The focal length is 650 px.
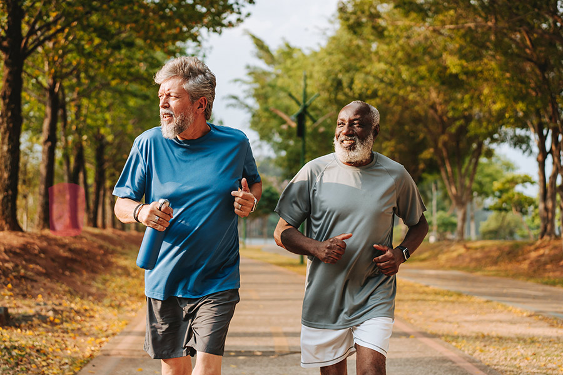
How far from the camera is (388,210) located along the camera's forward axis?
392cm

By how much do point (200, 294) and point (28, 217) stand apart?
48.3 metres

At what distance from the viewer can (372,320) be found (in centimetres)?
380

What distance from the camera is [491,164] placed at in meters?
52.2

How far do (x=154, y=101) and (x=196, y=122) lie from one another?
2588 cm

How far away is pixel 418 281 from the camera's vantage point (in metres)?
17.4

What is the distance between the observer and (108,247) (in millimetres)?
22531

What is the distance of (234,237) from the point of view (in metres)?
3.74

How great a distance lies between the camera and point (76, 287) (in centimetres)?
1227

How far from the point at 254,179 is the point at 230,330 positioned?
17.5ft

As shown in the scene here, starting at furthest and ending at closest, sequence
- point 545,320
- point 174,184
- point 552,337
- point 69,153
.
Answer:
1. point 69,153
2. point 545,320
3. point 552,337
4. point 174,184

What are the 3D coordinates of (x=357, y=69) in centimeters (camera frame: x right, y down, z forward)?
(355, -550, 3055)

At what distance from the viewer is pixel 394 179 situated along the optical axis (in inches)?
157

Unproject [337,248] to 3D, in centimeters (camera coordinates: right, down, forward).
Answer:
(32, 35, 371)

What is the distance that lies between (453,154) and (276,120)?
11727mm

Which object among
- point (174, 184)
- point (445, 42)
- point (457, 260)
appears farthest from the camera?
point (457, 260)

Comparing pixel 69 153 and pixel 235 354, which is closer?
pixel 235 354

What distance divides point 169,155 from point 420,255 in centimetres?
3003

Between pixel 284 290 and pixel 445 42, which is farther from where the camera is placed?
pixel 445 42

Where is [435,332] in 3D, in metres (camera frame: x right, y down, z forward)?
(2.06, 1.94, 8.73)

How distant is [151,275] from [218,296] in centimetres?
39

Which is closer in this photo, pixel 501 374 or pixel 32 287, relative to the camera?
pixel 501 374

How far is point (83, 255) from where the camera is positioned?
667 inches
